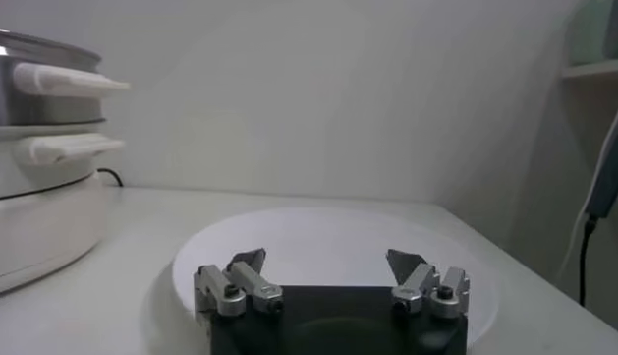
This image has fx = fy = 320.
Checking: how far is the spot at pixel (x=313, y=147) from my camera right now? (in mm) 640 millimeters
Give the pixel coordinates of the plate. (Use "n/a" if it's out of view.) (x=328, y=248)
